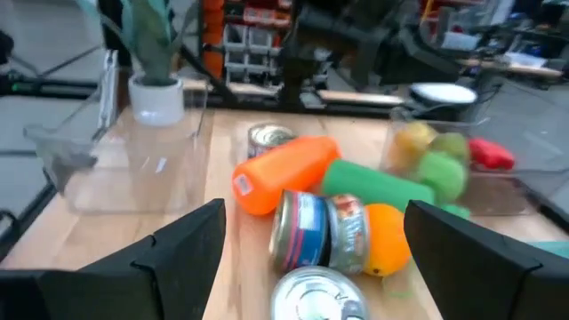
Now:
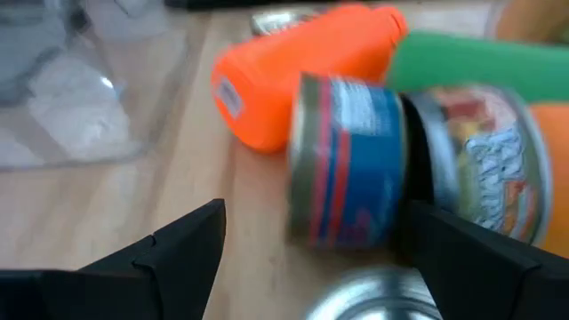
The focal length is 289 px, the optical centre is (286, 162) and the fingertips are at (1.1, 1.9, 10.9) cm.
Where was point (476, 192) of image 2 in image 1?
[345, 236]
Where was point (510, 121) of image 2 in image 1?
[358, 211]
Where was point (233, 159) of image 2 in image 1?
[238, 218]
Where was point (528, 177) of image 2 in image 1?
[362, 231]
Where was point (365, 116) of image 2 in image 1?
[309, 209]
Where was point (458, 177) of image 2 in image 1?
[339, 231]
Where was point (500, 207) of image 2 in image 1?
[353, 242]
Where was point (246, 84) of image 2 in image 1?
[255, 181]
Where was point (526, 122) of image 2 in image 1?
[363, 212]
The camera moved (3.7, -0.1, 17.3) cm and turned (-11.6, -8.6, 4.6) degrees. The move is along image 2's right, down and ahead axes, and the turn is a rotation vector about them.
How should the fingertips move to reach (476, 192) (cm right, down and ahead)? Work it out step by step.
Same point in image 1: (345, 236)
Lens distortion: small
Corrected for the turn = (345, 236) rotated by (11.6, 8.6, -4.6) degrees = (393, 171)
Parallax in x = 393 - 476 = -83 px
Pixels from centre = 393 - 286 = 107 px
Depth = (focal length × move right - pixels from centre × move ahead) / parallax = (289 × 3.7 - 107 × 17.3) / (-83) = (1069.3 - 1851.1) / (-83) = -781.8 / (-83) = 9.4 cm
Right of the camera = (x - centre x) × depth / focal length = (476 - 286) × 9.4 / 289 = 6.2 cm
Down from the camera = (y - centre y) × depth / focal length = (192 - 162) × 9.4 / 289 = 1.0 cm
From the fingertips = (right, down, depth) - fingertips = (6.2, 1.0, 9.4) - (1.1, 1.9, 10.9) = (5.1, -0.9, -1.5) cm
Between the fingers? no
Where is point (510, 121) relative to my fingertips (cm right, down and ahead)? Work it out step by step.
Same point in image 1: (358, 211)
Lens distortion: small
Corrected for the turn = (358, 211) rotated by (11.6, 8.6, -4.6) degrees = (407, 145)
Parallax in x = 407 - 510 = -103 px
Pixels from centre = 407 - 286 = 121 px
Depth = (focal length × move right - pixels from centre × move ahead) / parallax = (289 × 3.7 - 121 × 17.3) / (-103) = (1069.3 - 2093.3) / (-103) = -1024 / (-103) = 9.9 cm
Right of the camera = (x - centre x) × depth / focal length = (510 - 286) × 9.9 / 289 = 7.7 cm
Down from the camera = (y - centre y) × depth / focal length = (121 - 162) × 9.9 / 289 = -1.4 cm
From the fingertips = (right, down, depth) - fingertips = (7.7, -1.4, 9.9) - (1.1, 1.9, 10.9) = (6.6, -3.3, -1.0) cm
Between the fingers? no
